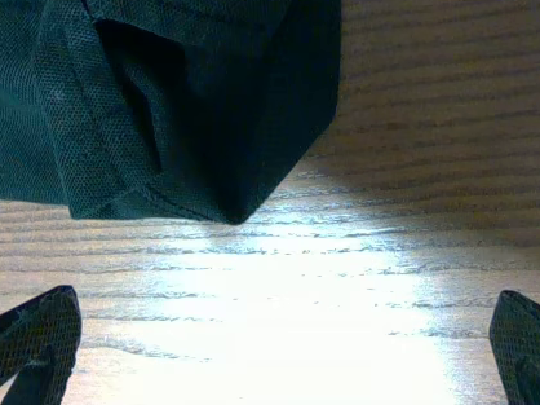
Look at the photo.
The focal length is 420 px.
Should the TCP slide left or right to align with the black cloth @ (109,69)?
left

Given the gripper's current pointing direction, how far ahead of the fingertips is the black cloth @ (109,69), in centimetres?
3.6

